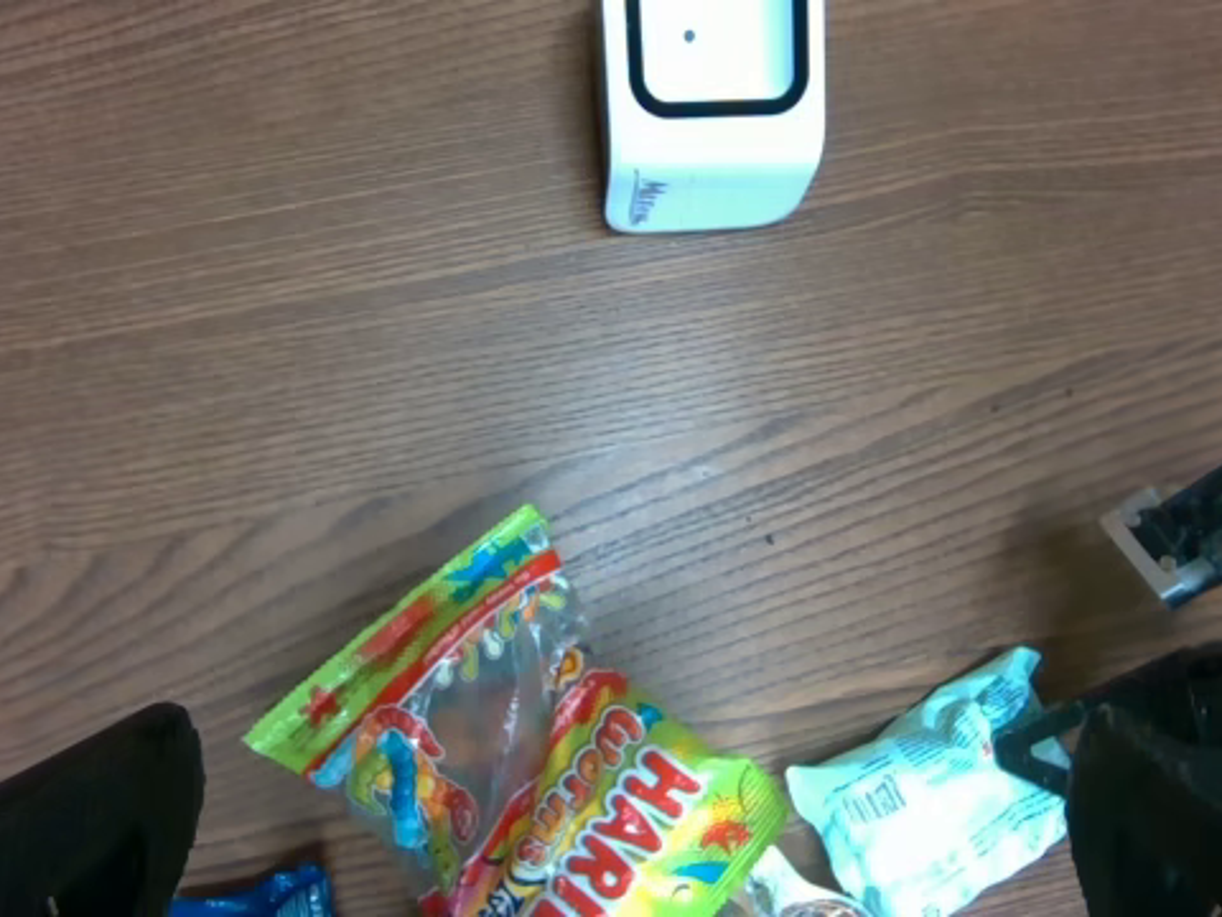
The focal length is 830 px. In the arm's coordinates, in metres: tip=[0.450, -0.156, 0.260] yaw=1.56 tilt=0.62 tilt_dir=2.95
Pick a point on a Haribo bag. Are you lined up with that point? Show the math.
Haribo bag: pixel (556, 806)
Going straight down, the gripper lands at: (541, 639)
Gap right in the image ≈ 0.006 m
Gap up in the image ≈ -0.057 m
Image right, in the arm's axes = (cos(yaw), sin(yaw)) = (cos(1.56), sin(1.56)) = (0.011, 1.000)
Image up, in the arm's axes = (-sin(yaw), cos(yaw)) = (-1.000, 0.011)
Move = gap right · image right + gap up · image up = 0.006 · (0.011, 1.000) + (-0.057) · (-1.000, 0.011) = (0.057, 0.005) m
Goal = tip + move = (0.450, -0.156) + (0.057, 0.005) = (0.507, -0.151) m
Length of the move = √(0.057² + 0.005²) = 0.057 m
Lined up (within 0.02 m)? 0.057 ≥ 0.02, so no
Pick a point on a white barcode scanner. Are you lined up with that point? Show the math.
White barcode scanner: pixel (714, 62)
Going straight down, the gripper lands at: (541, 639)
Gap right in the image ≈ 0.059 m
Gap up in the image ≈ 0.224 m
Image right, in the arm's axes = (cos(yaw), sin(yaw)) = (cos(1.56), sin(1.56)) = (0.011, 1.000)
Image up, in the arm's axes = (-sin(yaw), cos(yaw)) = (-1.000, 0.011)
Move = gap right · image right + gap up · image up = 0.059 · (0.011, 1.000) + 0.224 · (-1.000, 0.011) = (-0.223, 0.061) m
Goal = tip + move = (0.450, -0.156) + (-0.223, 0.061) = (0.227, -0.095) m
Length of the move = √((-0.223)² + 0.061²) = 0.231 m
Lined up (within 0.02 m)? 0.231 ≥ 0.02, so no
